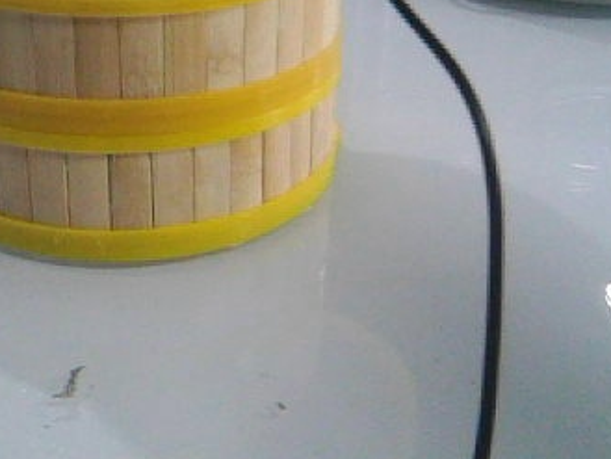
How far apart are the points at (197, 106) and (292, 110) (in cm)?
5.1
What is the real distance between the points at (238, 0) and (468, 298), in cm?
15.8
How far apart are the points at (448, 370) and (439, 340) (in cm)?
1.8
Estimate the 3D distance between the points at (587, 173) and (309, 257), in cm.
17.0
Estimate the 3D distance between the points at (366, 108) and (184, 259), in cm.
19.4
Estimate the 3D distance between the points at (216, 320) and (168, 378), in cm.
3.7
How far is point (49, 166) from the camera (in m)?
0.387
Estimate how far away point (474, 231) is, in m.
0.429
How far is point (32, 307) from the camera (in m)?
0.379
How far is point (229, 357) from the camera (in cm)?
35.1
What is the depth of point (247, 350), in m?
0.355
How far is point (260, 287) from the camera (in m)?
0.391
